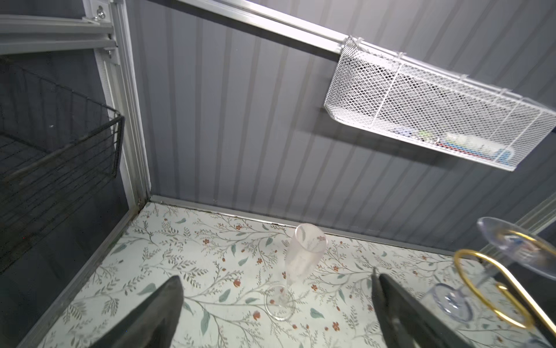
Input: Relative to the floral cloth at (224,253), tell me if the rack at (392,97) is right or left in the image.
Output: Right
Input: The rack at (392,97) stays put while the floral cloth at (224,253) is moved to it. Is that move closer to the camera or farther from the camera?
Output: Closer
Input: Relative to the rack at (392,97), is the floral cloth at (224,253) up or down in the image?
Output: Down
